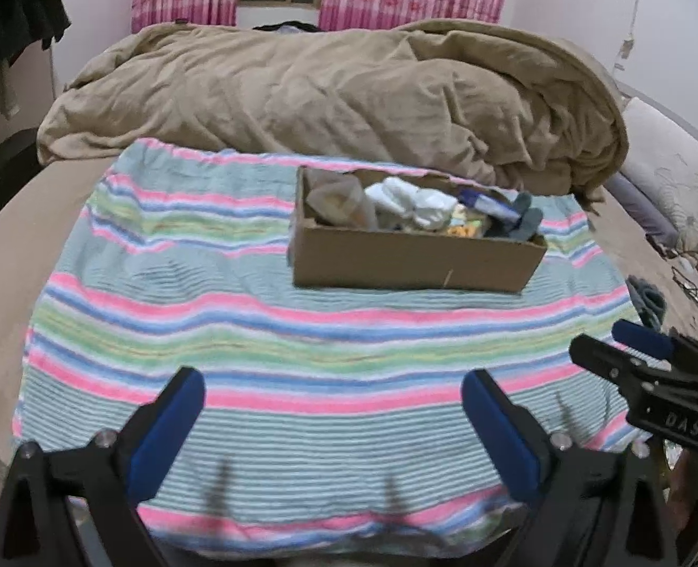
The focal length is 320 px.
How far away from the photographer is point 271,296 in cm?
26.8

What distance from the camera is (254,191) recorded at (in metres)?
0.381

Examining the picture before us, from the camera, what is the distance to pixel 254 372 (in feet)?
0.701

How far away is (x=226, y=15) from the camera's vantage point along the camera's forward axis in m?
1.727

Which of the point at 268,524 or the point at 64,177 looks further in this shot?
the point at 64,177

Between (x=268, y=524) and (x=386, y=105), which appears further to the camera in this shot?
(x=386, y=105)

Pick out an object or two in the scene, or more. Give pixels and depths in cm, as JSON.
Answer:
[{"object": "crumpled tan duvet", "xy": [332, 92], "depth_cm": 44.9}, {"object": "cardboard box", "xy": [406, 261], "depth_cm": 27.8}, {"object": "striped towel", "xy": [206, 321], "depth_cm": 23.4}]

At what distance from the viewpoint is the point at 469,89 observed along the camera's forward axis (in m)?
0.451

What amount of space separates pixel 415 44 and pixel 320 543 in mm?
792

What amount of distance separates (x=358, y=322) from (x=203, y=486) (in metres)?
0.174

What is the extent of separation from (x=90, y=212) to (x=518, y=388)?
0.483 m

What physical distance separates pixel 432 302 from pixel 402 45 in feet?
1.923

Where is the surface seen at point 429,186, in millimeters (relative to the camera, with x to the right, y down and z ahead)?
(96, -114, 360)

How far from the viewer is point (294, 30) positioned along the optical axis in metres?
0.771

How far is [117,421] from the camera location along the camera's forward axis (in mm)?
176

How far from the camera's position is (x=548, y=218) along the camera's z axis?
0.483m

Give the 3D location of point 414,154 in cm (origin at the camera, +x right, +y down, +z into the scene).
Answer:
(10.4, -19.9, 46.6)

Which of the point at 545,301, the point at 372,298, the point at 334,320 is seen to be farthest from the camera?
the point at 545,301
